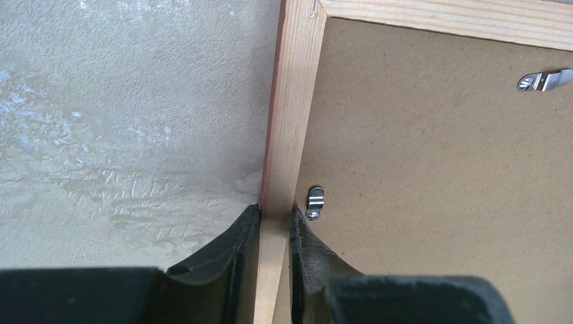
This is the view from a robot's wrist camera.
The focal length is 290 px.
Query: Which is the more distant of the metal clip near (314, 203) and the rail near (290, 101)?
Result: That would be the metal clip.
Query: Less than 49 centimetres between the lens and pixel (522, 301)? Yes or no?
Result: yes
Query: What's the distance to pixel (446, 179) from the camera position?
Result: The depth is 15.4 centimetres.
